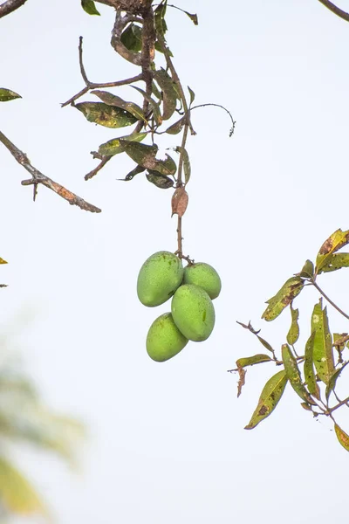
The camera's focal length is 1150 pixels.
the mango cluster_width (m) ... 0.16
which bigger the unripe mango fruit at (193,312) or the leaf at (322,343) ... leaf
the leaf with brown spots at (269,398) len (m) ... 0.11
